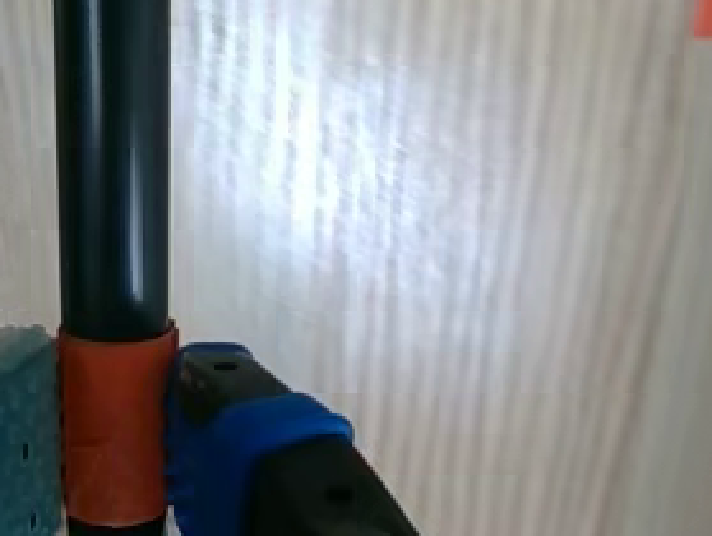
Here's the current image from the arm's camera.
If I'm looking through this camera, how far away is the rod? No need to be exact.
Estimated at 9 cm.
What is the depth value of the point at (x=401, y=447)? No need to be exact.
About 20 cm from the camera.
Say the depth of the point at (x=19, y=65). No need to be exact.
14 cm from the camera.
